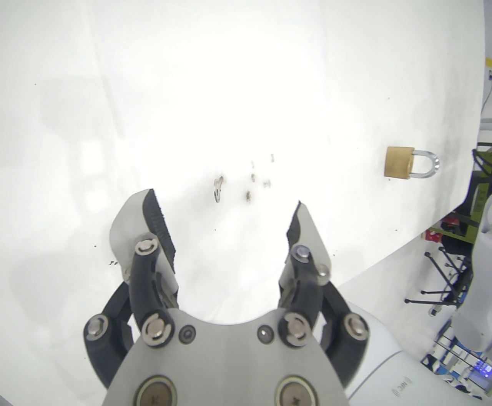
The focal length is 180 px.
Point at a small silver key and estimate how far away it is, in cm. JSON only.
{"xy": [218, 188], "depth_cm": 17.4}
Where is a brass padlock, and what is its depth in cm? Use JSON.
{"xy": [407, 162], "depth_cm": 24.3}
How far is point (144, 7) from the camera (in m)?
0.117
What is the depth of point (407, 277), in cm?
209.3
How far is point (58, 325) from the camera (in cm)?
15.0
